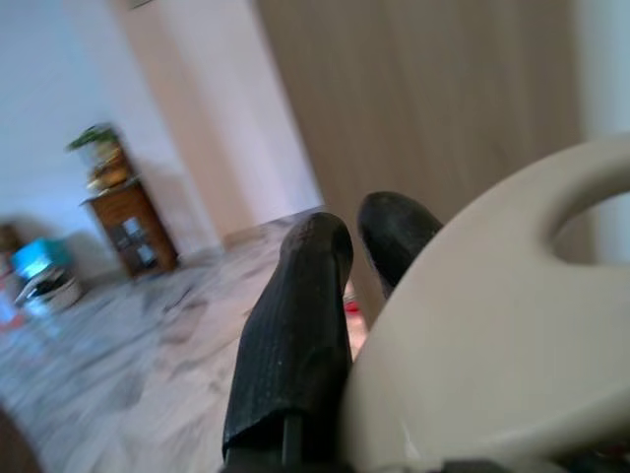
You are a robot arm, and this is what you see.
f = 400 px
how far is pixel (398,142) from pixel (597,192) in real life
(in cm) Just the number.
62.3

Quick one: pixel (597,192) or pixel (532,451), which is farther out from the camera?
pixel (597,192)

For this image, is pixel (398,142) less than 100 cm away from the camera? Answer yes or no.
Yes.

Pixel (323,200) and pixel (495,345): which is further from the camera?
pixel (323,200)

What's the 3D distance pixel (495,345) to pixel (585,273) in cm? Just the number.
2.0

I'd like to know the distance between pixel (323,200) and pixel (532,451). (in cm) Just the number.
71.3

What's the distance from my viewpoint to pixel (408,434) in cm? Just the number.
7.2

